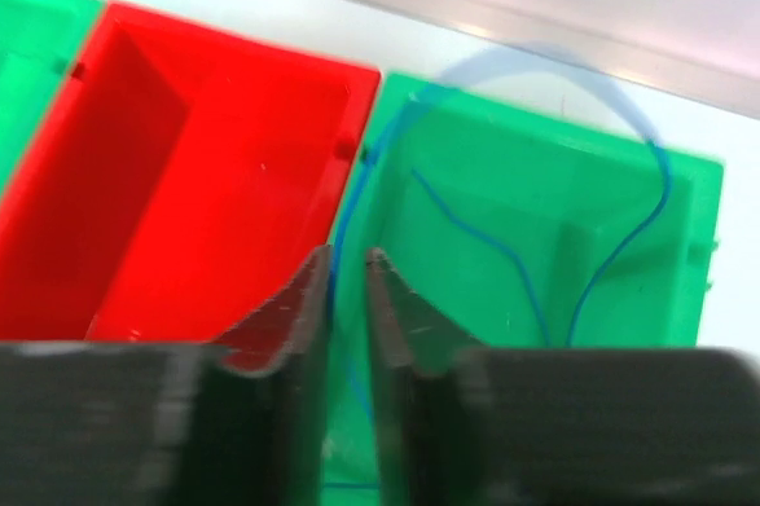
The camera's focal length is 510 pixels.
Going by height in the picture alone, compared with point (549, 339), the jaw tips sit higher.
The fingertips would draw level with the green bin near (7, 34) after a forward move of 5.9 inches.
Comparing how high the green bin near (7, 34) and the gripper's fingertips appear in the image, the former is higher.
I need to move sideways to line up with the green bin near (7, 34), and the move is 7.0 inches to the left.
